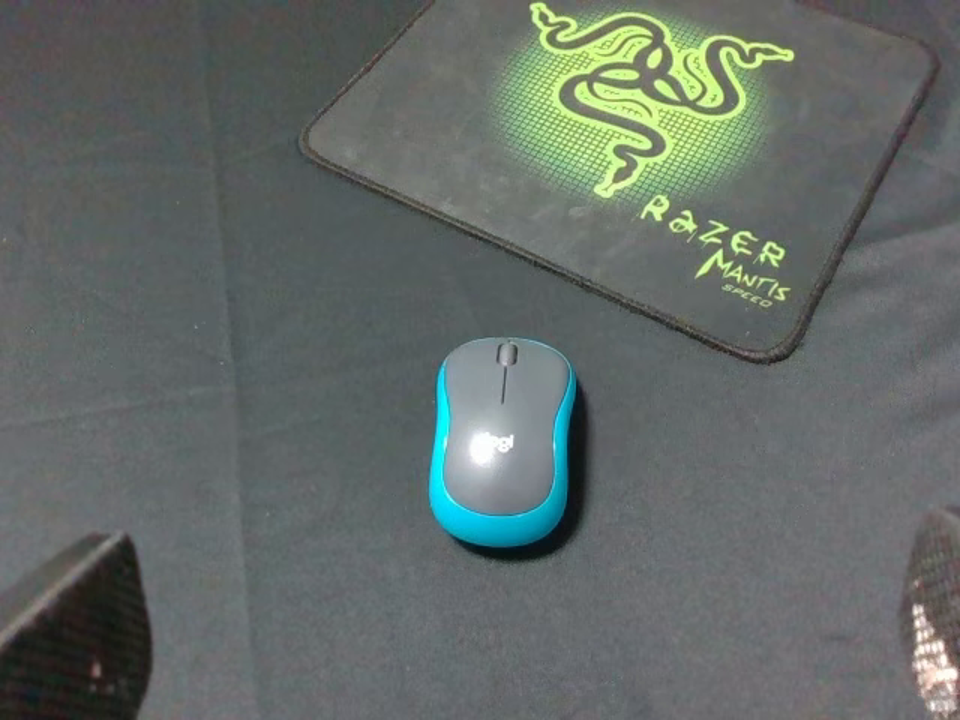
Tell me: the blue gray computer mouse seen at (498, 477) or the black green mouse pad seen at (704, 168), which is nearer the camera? blue gray computer mouse
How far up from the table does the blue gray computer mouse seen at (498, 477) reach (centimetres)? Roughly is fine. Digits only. 4
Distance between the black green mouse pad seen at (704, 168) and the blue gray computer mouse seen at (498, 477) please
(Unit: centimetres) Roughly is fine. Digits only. 22
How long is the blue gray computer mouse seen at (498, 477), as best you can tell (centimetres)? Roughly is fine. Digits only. 9
